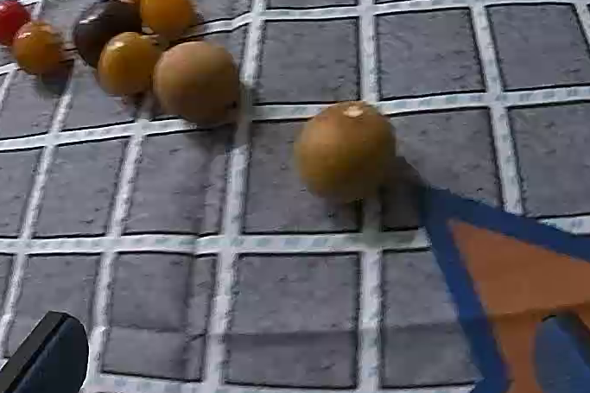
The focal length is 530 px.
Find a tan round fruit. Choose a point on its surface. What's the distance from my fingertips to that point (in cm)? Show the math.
Where the fingertips would meet: at (312, 313), depth: about 12.9 cm
Tan round fruit: at (343, 150), depth: about 13.2 cm
Forward = object depth - fingertip depth = 13.2 - 12.9 = 0.3 cm
Right of the fingertips: about 0.8 cm
Down from the fingertips: about -4.0 cm
Distance = sqrt(forward^2 + right^2 + down^2) = sqrt(0.3^2 + 0.8^2 + (-4.0)^2) = 4.1 cm
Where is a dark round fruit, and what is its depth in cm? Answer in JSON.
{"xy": [103, 22], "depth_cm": 18.0}
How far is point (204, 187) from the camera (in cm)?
15.8
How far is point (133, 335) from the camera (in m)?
0.138
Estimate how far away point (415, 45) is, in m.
0.170
